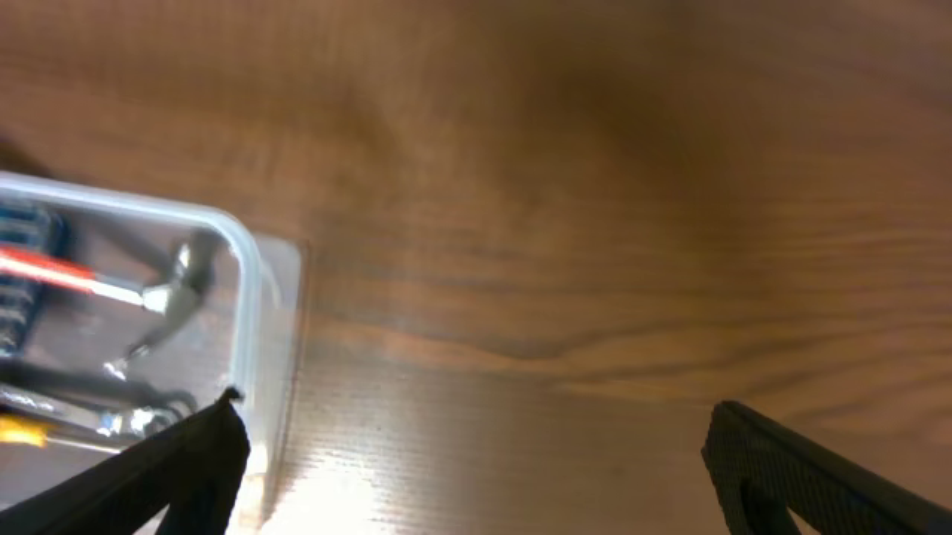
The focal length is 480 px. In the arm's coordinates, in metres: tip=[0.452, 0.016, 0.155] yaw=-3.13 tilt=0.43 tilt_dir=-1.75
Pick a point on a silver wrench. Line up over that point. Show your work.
Silver wrench: pixel (137, 422)
Spot straight below the gripper: (446, 328)
Gap right in the image ≈ -0.163 m
Gap up in the image ≈ -0.050 m
Image right, in the arm's axes = (cos(yaw), sin(yaw)) = (cos(-3.13), sin(-3.13)) = (-1.000, -0.012)
Image up, in the arm's axes = (-sin(yaw), cos(yaw)) = (0.012, -1.000)
Move = gap right × image right + gap up × image up = -0.163 × (-1.000, -0.012) + (-0.050) × (0.012, -1.000) = (0.162, 0.052) m
Goal = tip + move = (0.452, 0.016) + (0.162, 0.052) = (0.614, 0.068) m
Distance to move = √(0.162² + 0.052²) = 0.170 m
Lined up already (within 0.02 m)? 0.170 ≥ 0.02, so no
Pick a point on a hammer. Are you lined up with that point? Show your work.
Hammer: pixel (173, 296)
Spot straight below the gripper: (446, 328)
Gap right in the image ≈ -0.141 m
Gap up in the image ≈ 0.018 m
Image right, in the arm's axes = (cos(yaw), sin(yaw)) = (cos(-3.13), sin(-3.13)) = (-1.000, -0.012)
Image up, in the arm's axes = (-sin(yaw), cos(yaw)) = (0.012, -1.000)
Move = gap right × image right + gap up × image up = -0.141 × (-1.000, -0.012) + 0.018 × (0.012, -1.000) = (0.141, -0.016) m
Goal = tip + move = (0.452, 0.016) + (0.141, -0.016) = (0.593, 0.000) m
Distance to move = √(0.141² + (-0.016)²) = 0.142 m
Lined up (within 0.02 m)? 0.142 ≥ 0.02, so no
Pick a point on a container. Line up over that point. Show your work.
Container: pixel (127, 228)
Spot straight below the gripper: (446, 328)
Gap right in the image ≈ -0.165 m
Gap up in the image ≈ 0.052 m
Image right, in the arm's axes = (cos(yaw), sin(yaw)) = (cos(-3.13), sin(-3.13)) = (-1.000, -0.012)
Image up, in the arm's axes = (-sin(yaw), cos(yaw)) = (0.012, -1.000)
Move = gap right × image right + gap up × image up = -0.165 × (-1.000, -0.012) + 0.052 × (0.012, -1.000) = (0.166, -0.050) m
Goal = tip + move = (0.452, 0.016) + (0.166, -0.050) = (0.618, -0.034) m
Distance to move = √(0.166² + (-0.050)²) = 0.173 m
Lined up already (within 0.02 m)? 0.173 ≥ 0.02, so no
